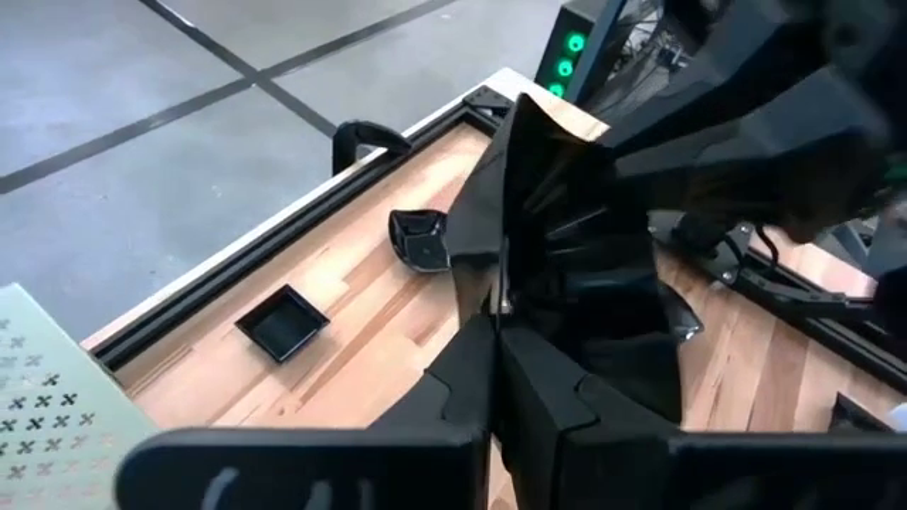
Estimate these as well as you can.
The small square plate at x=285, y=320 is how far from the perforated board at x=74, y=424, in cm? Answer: 21.3 cm
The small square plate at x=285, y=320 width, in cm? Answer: 5.8 cm
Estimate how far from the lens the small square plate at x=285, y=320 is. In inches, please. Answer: 17.3 in
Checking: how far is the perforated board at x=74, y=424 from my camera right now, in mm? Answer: 230 mm
